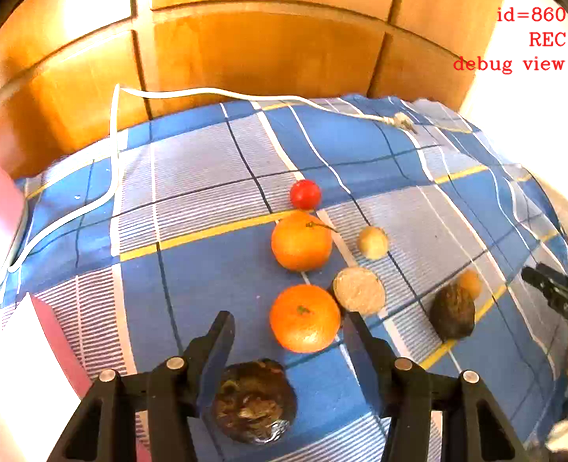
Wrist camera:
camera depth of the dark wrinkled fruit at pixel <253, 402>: 91 mm.
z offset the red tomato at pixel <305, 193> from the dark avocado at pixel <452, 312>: 55 mm.
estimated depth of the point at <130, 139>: 236 mm.
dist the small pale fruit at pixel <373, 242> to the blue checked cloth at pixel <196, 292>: 126 mm.
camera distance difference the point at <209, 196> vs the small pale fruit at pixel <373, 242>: 31 mm.
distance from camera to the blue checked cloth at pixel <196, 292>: 146 mm.
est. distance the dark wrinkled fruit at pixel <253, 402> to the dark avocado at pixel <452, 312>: 142 mm.
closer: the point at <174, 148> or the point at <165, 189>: The point at <165, 189>.
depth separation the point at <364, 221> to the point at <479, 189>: 56 mm.
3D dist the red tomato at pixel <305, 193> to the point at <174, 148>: 153 mm.
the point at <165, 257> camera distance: 158 mm.
